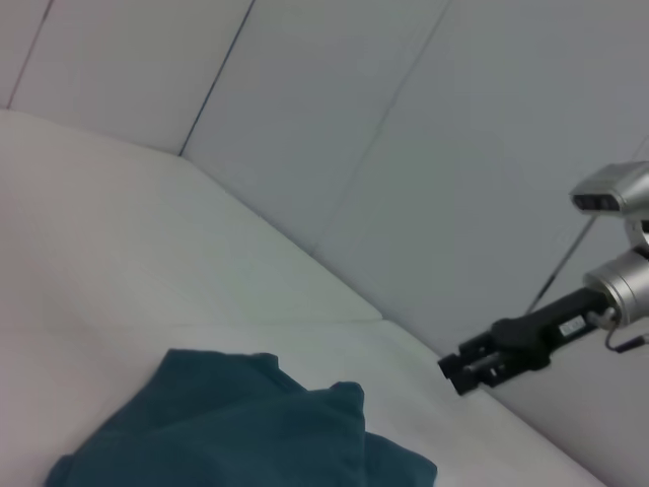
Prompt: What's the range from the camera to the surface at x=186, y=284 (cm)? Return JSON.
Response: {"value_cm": 72.0}

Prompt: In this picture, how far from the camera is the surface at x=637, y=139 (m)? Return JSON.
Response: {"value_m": 0.820}

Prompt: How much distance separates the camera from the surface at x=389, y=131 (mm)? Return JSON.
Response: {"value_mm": 1023}

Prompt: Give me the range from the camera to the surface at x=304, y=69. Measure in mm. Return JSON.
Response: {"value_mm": 1119}

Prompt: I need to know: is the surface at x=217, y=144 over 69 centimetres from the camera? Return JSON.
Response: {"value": true}

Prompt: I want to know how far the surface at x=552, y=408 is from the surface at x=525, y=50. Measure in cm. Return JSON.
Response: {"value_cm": 51.1}

